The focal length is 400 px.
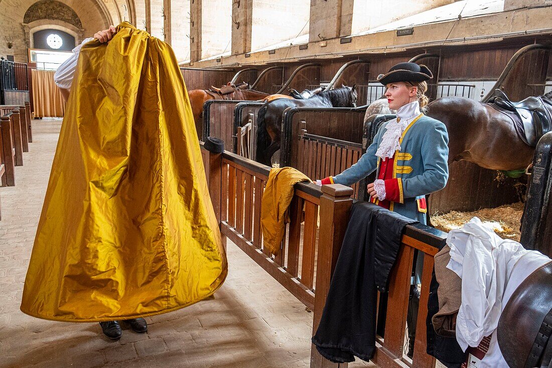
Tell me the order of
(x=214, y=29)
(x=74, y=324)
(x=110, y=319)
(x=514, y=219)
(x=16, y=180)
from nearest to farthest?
1. (x=110, y=319)
2. (x=74, y=324)
3. (x=514, y=219)
4. (x=16, y=180)
5. (x=214, y=29)

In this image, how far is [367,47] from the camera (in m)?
7.54

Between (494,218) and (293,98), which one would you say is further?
(293,98)

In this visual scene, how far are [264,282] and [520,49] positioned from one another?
4.24m

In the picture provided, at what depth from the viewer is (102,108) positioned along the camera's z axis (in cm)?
179

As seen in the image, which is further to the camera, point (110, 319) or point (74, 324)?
point (74, 324)

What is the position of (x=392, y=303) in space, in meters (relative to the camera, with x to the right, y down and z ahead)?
(0.45, 0.46, 1.56)

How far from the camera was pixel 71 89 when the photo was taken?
1.91 meters

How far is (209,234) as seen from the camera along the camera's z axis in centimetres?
199

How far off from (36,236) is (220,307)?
1.35m

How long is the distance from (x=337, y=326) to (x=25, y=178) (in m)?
6.37

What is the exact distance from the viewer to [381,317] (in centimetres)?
176

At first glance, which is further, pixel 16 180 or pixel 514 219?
pixel 16 180

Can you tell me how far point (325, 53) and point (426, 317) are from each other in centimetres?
805

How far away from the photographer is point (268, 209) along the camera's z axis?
2197mm

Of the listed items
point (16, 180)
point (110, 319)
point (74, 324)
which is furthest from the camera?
point (16, 180)

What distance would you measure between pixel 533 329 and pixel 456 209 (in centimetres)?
413

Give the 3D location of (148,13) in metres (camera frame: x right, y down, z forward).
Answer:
(-6.69, -8.97, 21.28)

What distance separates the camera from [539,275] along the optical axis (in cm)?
99

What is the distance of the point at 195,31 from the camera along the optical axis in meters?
16.3

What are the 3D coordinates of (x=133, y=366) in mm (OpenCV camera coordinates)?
(-740, 947, 2098)

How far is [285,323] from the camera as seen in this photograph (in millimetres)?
2609

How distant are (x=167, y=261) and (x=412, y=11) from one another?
9.01 m
